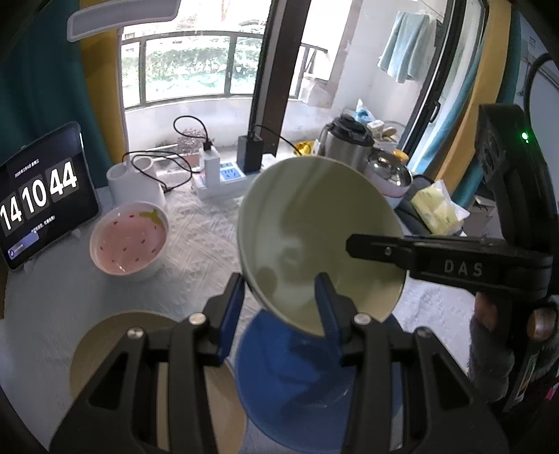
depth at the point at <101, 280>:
218 millimetres
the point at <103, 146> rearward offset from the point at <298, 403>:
89 millimetres
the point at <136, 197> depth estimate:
303 millimetres
